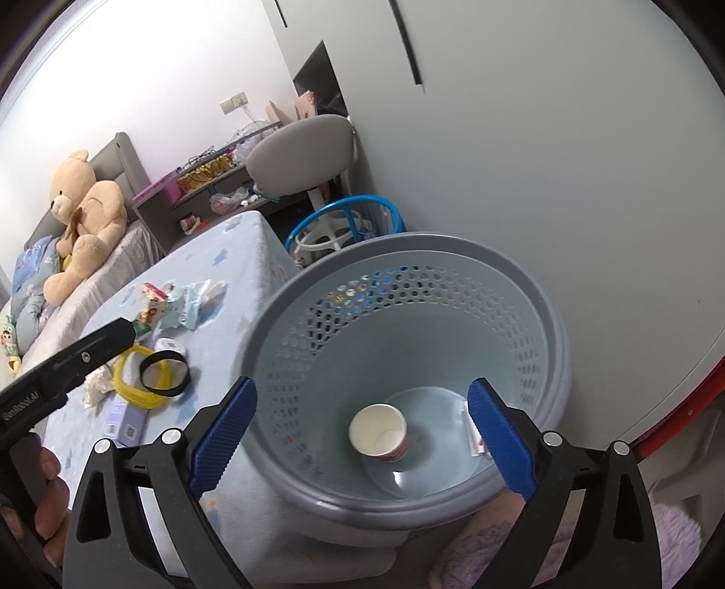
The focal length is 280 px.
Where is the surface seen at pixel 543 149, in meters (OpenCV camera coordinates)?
(0.195, -0.167, 0.221)

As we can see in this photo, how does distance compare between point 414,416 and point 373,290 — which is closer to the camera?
point 373,290

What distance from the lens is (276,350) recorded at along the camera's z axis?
25.8 cm

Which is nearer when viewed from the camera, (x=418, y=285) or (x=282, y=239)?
(x=418, y=285)

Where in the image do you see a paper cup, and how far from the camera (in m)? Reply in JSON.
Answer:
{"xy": [379, 431], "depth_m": 0.337}

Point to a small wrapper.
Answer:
[475,437]

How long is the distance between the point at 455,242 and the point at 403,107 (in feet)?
1.242

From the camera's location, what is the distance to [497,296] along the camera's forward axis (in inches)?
9.44

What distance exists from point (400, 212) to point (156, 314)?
67.1 cm

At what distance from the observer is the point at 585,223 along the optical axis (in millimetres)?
213

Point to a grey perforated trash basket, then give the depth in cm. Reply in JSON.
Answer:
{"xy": [535, 290], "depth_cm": 18.1}

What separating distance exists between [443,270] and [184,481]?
0.913 ft

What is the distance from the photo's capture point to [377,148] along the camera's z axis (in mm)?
697

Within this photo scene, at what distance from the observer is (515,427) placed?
73mm

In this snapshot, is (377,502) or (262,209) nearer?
(377,502)

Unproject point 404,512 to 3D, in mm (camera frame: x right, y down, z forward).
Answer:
(20, 101, 106)

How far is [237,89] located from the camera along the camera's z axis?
1.242 m

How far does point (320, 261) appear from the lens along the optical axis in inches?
11.27

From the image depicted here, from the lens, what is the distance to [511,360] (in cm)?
23.9

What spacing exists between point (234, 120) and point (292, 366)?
5.892 ft
